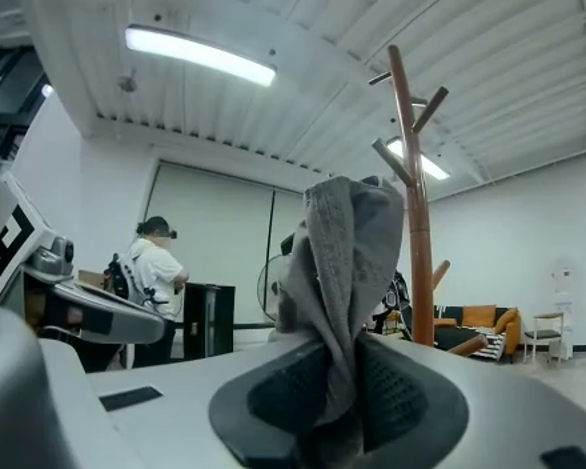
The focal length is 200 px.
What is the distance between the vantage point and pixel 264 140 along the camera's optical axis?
3530 millimetres

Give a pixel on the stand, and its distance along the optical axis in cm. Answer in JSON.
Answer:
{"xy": [413, 197], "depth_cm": 30.5}

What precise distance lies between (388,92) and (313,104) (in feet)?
3.463

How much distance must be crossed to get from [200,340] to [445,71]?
176.51 inches

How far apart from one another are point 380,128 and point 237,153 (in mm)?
2695

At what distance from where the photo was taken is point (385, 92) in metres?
1.911

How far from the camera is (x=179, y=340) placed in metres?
2.860

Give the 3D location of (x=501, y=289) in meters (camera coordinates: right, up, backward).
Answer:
(3.909, -1.130, -2.510)

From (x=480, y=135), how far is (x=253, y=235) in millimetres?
4603

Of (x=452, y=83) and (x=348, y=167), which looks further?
(x=348, y=167)

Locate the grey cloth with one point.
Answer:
[341, 248]

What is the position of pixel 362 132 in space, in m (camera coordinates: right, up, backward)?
(1.085, 1.687, -2.939)

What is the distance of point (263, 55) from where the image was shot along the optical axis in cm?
189.3

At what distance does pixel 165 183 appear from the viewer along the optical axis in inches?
145.46

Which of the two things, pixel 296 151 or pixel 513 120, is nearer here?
pixel 513 120

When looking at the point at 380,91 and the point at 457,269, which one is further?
the point at 457,269

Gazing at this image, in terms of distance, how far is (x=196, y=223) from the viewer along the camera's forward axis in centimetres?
384.8

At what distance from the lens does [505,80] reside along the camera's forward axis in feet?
3.973

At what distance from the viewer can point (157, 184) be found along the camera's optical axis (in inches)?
143.11
